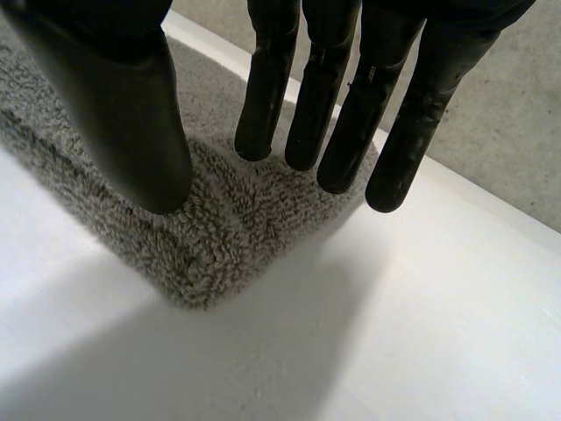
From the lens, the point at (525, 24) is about 48.8 cm away.
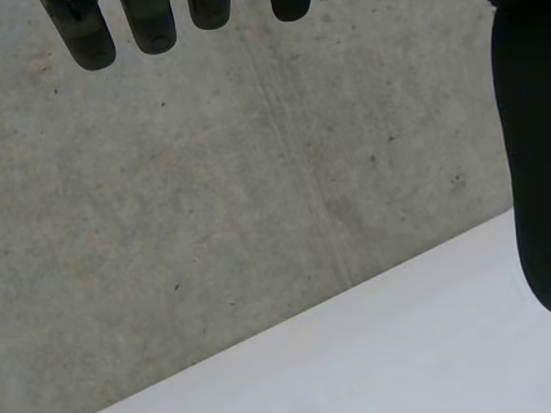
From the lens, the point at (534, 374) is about 31.3 cm away.
